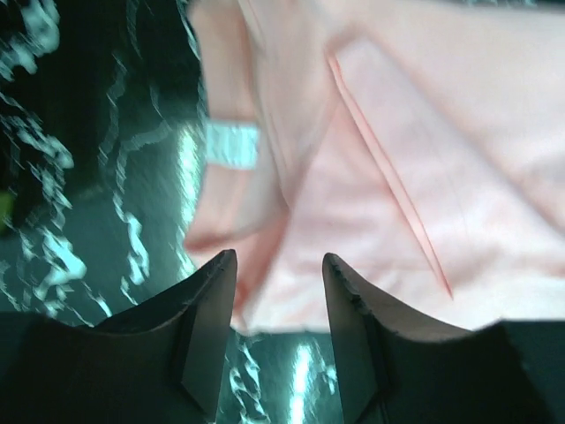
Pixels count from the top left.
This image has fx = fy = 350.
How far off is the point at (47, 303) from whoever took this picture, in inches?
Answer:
Approximately 10.1 inches
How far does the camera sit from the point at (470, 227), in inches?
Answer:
Approximately 8.8 inches
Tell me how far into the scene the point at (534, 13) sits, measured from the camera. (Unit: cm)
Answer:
Approximately 19.1 centimetres
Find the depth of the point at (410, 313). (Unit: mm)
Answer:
Approximately 83 millimetres
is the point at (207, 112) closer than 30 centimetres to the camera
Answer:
Yes
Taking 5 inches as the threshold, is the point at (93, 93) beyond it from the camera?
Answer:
Yes
